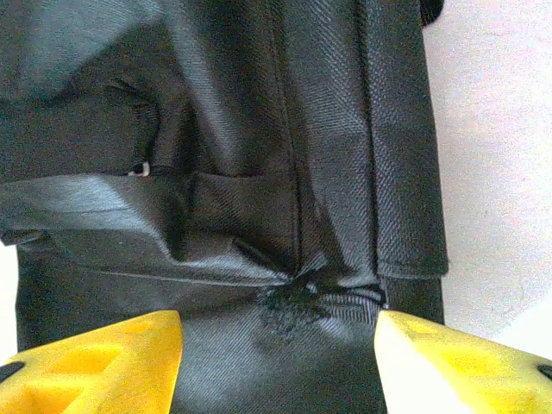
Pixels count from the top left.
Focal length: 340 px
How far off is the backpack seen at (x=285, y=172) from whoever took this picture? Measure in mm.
It's roughly 135mm from the lens.
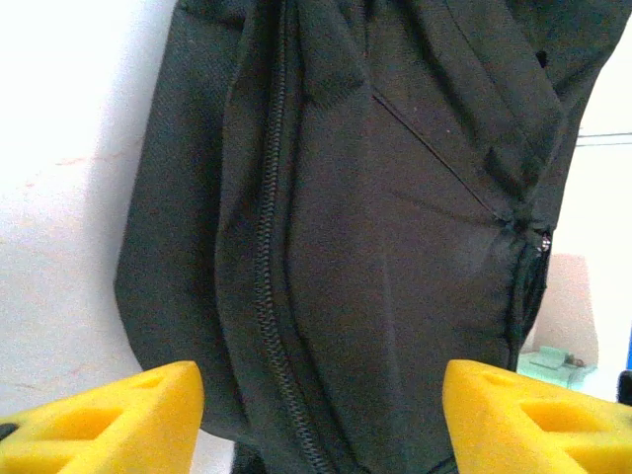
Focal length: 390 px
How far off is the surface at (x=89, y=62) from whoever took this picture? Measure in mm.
It's roughly 129mm from the lens.
